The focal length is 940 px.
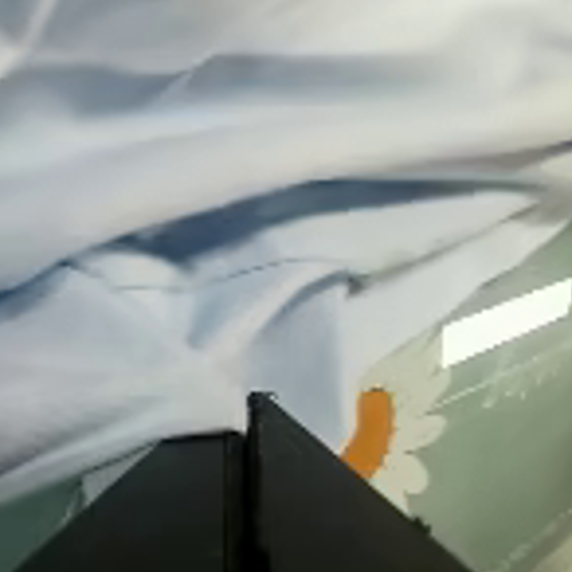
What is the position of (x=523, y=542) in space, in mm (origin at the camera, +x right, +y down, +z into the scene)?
(124, 134, 496)

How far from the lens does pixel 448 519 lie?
1.390ft

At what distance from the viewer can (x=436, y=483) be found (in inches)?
16.07

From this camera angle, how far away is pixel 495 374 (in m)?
0.428

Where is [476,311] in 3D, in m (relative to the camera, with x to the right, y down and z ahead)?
(0.080, 0.011, 0.399)

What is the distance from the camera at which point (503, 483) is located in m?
0.462

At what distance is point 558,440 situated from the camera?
50.5 cm

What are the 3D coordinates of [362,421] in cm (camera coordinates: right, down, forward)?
(2.8, 5.0, 34.8)

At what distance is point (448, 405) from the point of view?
1.312 feet

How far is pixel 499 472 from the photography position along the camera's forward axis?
17.92 inches

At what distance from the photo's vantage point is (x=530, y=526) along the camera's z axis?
499 mm

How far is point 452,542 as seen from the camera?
431mm
